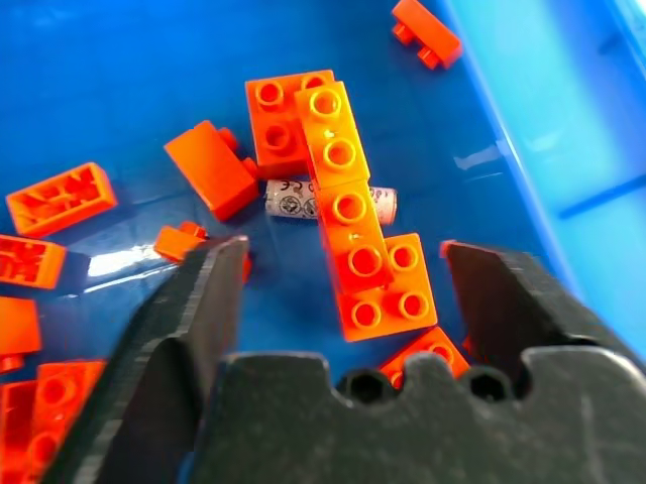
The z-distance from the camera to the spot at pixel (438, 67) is 164 millimetres.
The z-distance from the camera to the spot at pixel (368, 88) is 164 millimetres.
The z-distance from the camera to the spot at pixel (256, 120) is 133 millimetres.
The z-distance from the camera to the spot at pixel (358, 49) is 168 millimetres.
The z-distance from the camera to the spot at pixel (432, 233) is 148 millimetres.
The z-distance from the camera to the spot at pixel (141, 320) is 67 millimetres.
